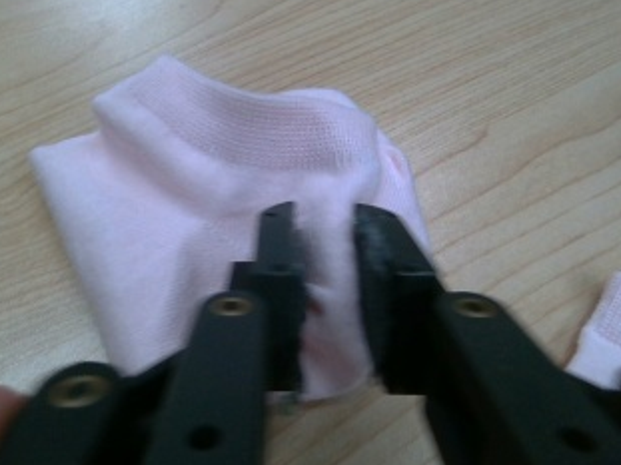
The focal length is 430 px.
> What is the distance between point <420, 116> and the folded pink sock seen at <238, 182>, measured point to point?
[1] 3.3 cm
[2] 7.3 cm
2
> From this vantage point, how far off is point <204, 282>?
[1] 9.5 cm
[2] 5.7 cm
1
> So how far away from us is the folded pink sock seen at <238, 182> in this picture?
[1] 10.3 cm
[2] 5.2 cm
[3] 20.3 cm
1
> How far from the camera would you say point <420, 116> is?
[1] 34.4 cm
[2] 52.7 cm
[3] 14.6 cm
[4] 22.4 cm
3
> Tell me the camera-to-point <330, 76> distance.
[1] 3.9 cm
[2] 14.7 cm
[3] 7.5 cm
2
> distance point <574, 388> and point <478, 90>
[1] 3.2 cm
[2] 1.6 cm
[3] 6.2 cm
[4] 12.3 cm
4
